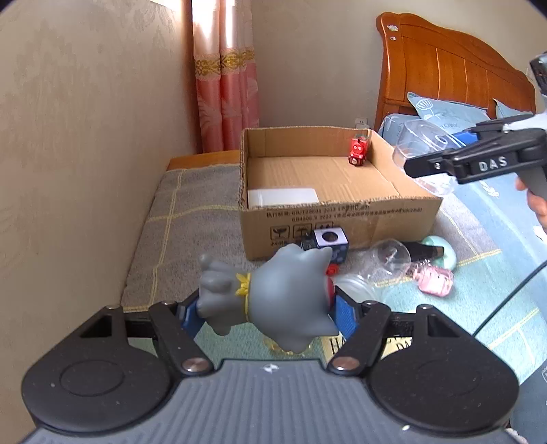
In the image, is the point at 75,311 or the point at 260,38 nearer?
the point at 75,311

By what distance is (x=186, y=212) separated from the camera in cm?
36.5

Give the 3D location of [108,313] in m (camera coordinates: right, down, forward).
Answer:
(-0.064, 0.033, 0.082)

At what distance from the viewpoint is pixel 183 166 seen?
48.6 cm

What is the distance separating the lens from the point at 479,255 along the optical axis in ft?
0.965

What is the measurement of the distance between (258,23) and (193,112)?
0.762 m

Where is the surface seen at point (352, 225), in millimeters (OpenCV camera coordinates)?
(93, -4, 279)

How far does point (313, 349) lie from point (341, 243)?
0.110 metres

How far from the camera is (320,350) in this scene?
219 mm

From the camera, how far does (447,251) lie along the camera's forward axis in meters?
0.276

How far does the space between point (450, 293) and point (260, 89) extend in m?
1.323

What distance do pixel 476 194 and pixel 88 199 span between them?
3.219ft

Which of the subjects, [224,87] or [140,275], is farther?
[224,87]

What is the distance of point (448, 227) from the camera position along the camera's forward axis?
0.343 meters

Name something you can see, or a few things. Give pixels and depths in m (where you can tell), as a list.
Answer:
- bed (479, 204): 0.636 m
- clear jar (383, 263)
- lid (421, 136): 0.202 m
- cardboard box (342, 218): 0.270 m
- dark cube (330, 240): 0.262 m
- pink toy (434, 280): 0.244 m

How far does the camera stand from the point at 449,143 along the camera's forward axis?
206 millimetres

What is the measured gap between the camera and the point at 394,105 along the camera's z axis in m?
1.161
